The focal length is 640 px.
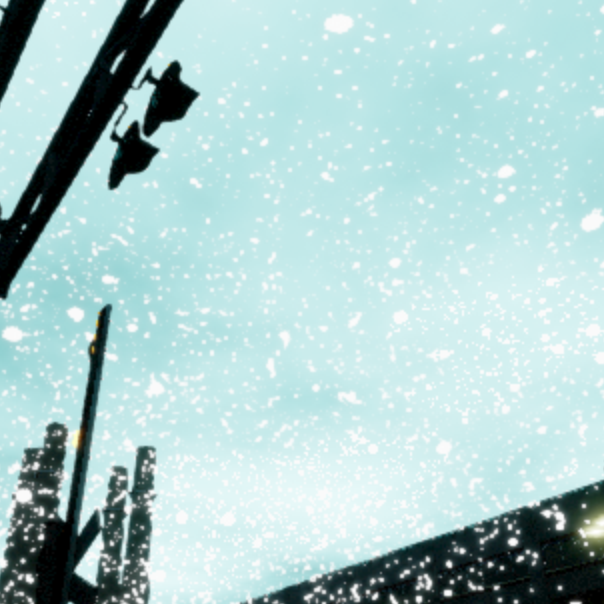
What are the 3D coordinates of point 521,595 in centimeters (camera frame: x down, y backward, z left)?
(1707, -3360, -1276)

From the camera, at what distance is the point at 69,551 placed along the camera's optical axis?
6.03 meters

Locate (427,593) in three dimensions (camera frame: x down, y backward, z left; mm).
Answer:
(19322, -38704, -8273)

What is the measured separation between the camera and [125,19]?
657 centimetres

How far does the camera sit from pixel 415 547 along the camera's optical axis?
41399 millimetres

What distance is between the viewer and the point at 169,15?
553 cm

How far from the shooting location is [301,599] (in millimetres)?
48762

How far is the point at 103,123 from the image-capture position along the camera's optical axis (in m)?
6.27

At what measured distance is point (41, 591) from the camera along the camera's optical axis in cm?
618

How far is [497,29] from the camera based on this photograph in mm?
10907

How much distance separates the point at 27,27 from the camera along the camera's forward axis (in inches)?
221

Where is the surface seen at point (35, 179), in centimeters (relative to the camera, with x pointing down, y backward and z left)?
(-125, -801, 299)
